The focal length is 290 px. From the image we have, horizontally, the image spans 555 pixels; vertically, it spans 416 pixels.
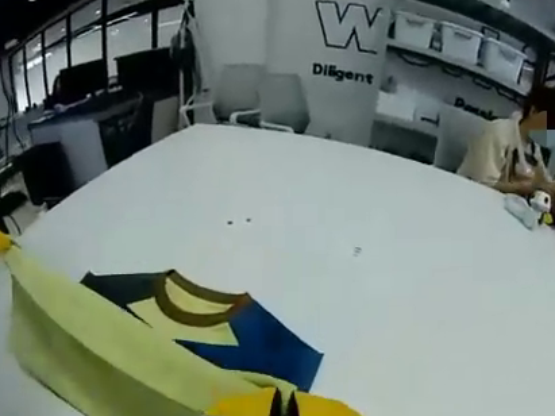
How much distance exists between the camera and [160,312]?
326 millimetres

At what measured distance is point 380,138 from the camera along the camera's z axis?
2.230 m

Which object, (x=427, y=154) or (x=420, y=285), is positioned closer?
(x=420, y=285)

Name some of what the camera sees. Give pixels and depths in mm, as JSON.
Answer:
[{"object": "shirt", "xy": [215, 323], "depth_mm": 319}, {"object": "table", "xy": [438, 288], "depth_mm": 393}]

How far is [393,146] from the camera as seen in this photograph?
2253 mm

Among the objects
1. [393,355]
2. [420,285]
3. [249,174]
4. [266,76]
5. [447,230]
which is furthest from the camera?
[266,76]

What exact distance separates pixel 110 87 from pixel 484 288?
3.501 m

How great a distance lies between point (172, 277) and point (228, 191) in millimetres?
274

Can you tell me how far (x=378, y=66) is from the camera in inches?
65.24

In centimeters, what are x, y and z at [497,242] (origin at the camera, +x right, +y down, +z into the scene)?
(52.1, 5.4, 52.6)

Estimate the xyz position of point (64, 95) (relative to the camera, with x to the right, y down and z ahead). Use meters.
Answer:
(-1.944, -1.172, 1.961)

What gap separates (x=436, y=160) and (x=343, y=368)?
4.334 ft

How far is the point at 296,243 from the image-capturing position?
1.535 ft

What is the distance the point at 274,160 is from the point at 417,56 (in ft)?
6.606

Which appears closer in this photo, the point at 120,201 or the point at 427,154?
the point at 120,201

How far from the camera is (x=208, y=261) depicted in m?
0.421

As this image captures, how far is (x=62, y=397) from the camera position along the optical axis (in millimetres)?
200

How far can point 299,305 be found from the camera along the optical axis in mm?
356
